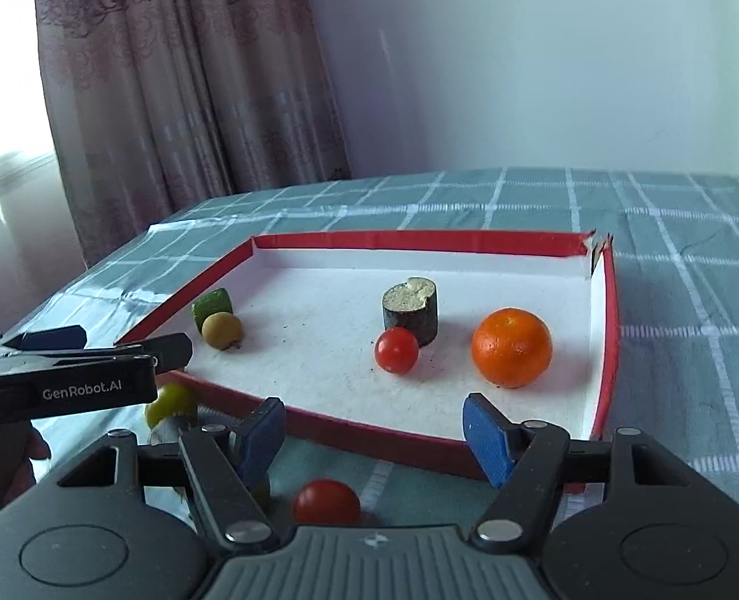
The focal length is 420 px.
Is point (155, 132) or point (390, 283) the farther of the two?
point (155, 132)

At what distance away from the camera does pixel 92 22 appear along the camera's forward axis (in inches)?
28.12

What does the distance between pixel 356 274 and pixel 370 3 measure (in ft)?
3.540

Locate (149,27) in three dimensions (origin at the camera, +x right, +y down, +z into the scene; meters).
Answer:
(-0.506, -0.624, 0.744)

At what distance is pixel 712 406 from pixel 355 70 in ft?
4.258

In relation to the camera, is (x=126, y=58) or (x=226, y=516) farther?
(x=126, y=58)

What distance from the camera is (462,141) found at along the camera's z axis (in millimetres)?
1125

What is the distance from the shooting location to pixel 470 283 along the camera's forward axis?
31.7cm

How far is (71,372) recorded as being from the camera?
14.3cm

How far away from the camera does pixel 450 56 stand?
1010 mm

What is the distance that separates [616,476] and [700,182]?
0.568 metres

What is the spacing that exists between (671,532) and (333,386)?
21.7cm

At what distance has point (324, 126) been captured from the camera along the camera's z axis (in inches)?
52.28

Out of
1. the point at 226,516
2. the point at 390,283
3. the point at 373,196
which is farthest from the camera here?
the point at 373,196

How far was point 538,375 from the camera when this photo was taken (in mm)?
222

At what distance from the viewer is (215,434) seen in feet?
0.295

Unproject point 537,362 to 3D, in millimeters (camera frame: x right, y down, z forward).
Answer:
(85, 31, 205)

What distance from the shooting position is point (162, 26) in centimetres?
77.4

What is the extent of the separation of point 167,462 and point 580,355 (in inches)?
8.71

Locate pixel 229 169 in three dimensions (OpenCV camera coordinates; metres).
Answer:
(-0.379, -0.353, 1.082)

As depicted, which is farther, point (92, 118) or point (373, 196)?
point (92, 118)

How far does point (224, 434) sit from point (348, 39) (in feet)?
4.393

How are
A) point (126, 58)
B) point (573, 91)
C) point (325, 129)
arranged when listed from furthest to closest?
point (325, 129)
point (573, 91)
point (126, 58)
